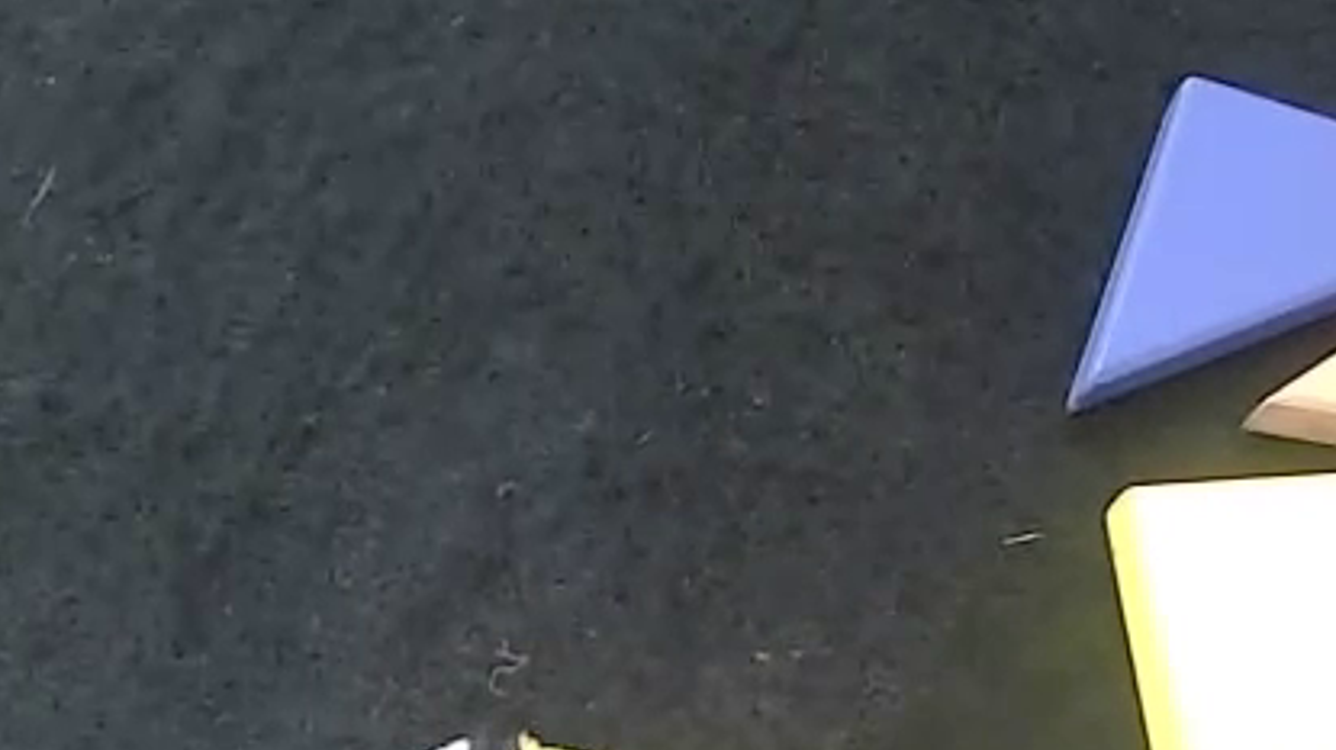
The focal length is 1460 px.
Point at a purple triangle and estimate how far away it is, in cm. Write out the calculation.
Position in the image: (1273, 226)
Endpoints: (1225, 84), (1316, 318)
Span in pixels = √((1316 − 1225)² + (318 − 84)²) = 251 px
Actual span ≈ 3.0 cm
Distance from the camera = focal length × actual span / span in pixels = 1460 × 3.0 / 251 = 17.5 cm
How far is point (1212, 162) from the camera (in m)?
0.17
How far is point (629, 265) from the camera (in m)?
0.18
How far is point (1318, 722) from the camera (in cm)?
14.6
